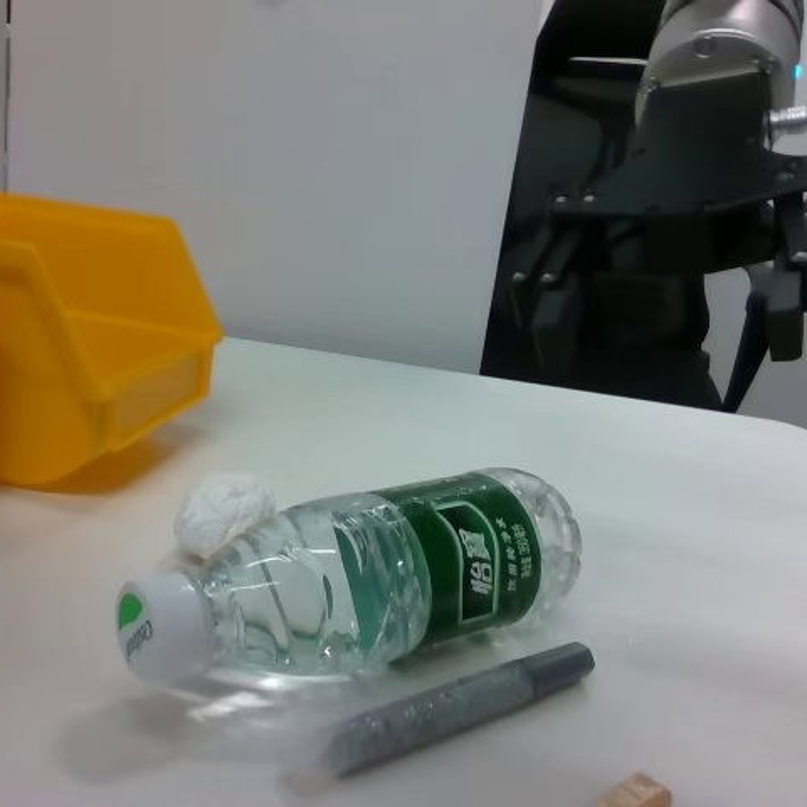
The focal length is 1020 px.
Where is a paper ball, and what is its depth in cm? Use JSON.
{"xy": [221, 510], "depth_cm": 41.9}
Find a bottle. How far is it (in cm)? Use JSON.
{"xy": [375, 564], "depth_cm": 33.5}
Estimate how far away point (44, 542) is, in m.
0.438
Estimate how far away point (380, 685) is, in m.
0.357
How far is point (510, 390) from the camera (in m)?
0.727
